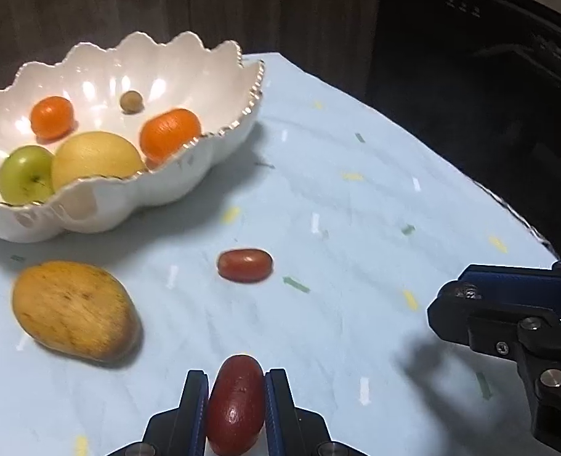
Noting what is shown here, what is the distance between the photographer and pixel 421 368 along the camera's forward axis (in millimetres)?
172

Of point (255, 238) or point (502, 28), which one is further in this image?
point (502, 28)

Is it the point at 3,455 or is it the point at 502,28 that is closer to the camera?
the point at 3,455

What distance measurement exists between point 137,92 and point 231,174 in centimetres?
14.8

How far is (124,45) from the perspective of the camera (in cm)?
34.6

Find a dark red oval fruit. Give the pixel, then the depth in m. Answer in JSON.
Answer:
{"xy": [236, 415], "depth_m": 0.097}

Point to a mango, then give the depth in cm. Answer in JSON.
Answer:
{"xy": [76, 310], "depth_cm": 15.5}

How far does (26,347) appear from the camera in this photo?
0.536 ft

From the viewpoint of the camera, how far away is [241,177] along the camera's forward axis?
0.272 meters

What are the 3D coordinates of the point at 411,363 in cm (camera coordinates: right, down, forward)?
(6.7, 6.5, 17.3)

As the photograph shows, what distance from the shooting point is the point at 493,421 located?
0.149 meters

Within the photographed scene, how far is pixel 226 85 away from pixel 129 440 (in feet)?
0.909

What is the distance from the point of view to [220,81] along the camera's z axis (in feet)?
1.040

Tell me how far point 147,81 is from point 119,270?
0.230 meters

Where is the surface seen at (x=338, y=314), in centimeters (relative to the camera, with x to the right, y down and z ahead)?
(3.1, 4.4, 19.3)

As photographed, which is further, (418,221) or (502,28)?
(502,28)

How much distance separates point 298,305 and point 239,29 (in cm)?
57.8

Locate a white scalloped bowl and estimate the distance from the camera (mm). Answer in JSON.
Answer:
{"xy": [178, 174], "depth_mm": 199}

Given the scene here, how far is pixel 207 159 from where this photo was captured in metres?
0.212

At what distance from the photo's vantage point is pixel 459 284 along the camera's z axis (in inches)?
5.52
